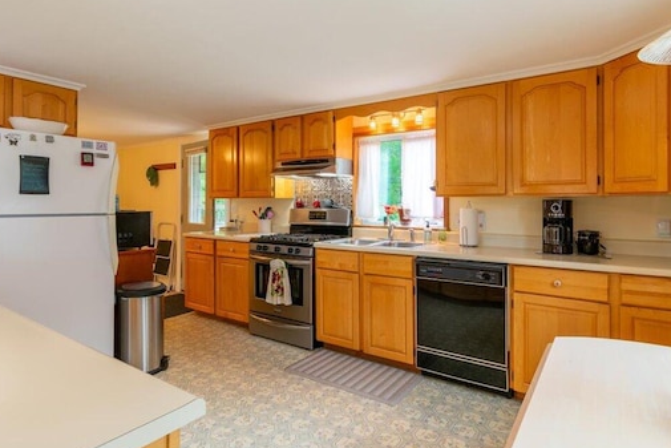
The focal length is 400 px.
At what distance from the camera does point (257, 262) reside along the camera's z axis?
3.76 m

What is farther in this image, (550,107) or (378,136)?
(378,136)

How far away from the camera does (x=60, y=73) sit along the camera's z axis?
111 inches

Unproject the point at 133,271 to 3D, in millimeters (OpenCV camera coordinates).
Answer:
(-1779, 415, 3539)

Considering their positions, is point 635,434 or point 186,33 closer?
point 635,434

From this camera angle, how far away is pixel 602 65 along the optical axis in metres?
2.41

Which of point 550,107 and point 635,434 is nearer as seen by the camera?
point 635,434

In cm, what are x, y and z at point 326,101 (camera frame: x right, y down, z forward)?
(-8, -112, 356)

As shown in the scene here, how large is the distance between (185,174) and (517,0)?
193 inches

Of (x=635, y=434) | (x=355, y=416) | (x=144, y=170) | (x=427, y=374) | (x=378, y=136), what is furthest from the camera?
(x=144, y=170)

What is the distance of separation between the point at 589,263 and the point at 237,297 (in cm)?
304

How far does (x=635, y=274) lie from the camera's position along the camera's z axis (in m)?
2.14

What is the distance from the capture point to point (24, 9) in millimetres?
1901

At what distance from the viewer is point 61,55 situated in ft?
8.09

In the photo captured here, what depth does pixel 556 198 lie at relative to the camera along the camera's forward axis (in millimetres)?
2758

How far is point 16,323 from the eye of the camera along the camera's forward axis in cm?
121

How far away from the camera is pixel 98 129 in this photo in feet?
16.1

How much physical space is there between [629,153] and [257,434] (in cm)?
266

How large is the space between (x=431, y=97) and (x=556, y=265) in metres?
1.57

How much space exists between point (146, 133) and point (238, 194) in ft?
5.98

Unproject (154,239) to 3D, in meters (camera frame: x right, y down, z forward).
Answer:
(-2.73, 0.23, 6.04)

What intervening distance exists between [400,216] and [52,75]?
2.93m

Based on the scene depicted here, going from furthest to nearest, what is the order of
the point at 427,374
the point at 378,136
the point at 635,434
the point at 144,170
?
the point at 144,170 > the point at 378,136 > the point at 427,374 > the point at 635,434
